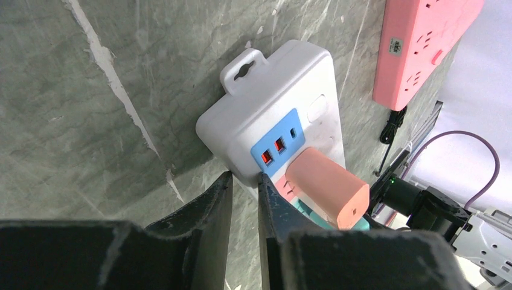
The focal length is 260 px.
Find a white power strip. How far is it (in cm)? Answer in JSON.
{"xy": [272, 118], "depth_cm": 12.9}
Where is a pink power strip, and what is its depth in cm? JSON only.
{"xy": [425, 25], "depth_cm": 22.6}
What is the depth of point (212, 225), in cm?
8.2
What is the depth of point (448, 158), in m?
0.72
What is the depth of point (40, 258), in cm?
3.2
